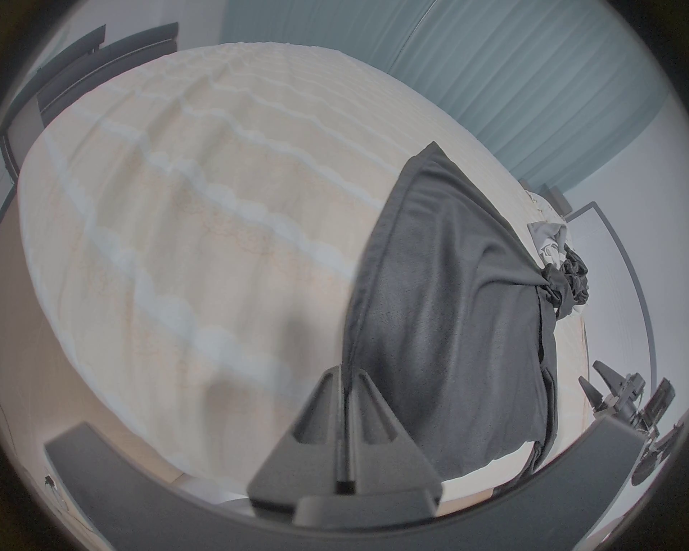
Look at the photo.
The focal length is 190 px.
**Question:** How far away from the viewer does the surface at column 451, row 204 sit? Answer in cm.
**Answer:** approx. 18.7 centimetres

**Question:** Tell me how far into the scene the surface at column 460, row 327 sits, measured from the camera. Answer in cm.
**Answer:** approx. 11.5 centimetres

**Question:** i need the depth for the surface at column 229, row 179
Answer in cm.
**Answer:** approx. 11.0 centimetres

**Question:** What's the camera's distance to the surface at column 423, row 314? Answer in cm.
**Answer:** approx. 11.8 centimetres

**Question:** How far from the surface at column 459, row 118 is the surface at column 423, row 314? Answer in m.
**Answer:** approx. 1.624 metres

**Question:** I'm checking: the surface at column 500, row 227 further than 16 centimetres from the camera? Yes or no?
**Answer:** yes

